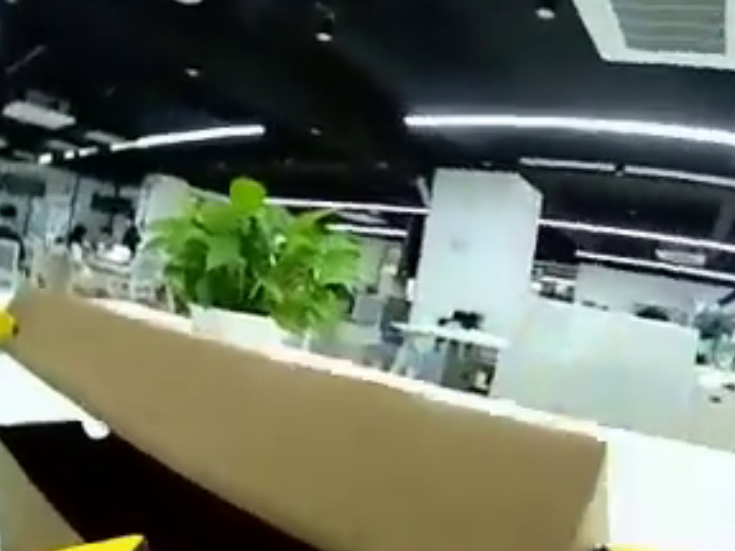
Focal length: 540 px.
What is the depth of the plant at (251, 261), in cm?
82.9
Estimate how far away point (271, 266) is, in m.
0.803
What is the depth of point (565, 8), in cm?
243.1
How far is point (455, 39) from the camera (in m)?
3.042
